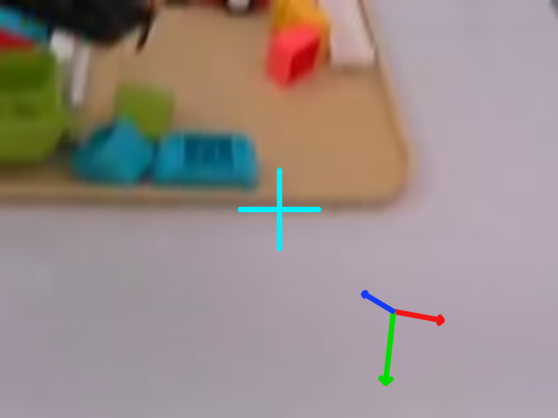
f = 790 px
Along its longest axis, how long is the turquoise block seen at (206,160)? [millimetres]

60 millimeters

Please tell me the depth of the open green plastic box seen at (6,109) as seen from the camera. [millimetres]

469 millimeters

